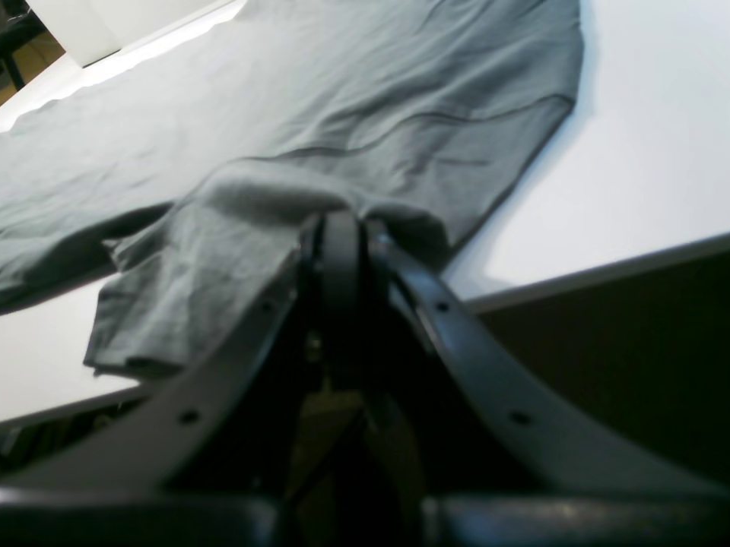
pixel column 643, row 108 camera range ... 0.179 m.
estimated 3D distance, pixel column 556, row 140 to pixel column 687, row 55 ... 0.079 m.
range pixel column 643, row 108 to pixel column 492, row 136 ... 0.061 m.
